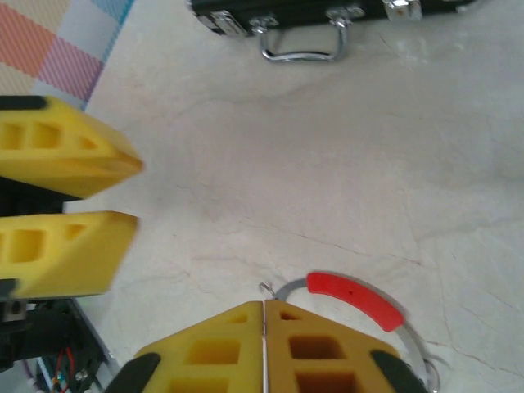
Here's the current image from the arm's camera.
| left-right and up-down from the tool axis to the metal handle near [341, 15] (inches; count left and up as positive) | (-2.8, 3.6) |
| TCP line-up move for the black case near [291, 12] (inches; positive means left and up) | (-1.2, 3.8) |
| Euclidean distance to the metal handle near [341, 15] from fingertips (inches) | 11.3 |
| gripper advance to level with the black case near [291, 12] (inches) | 11.8 |
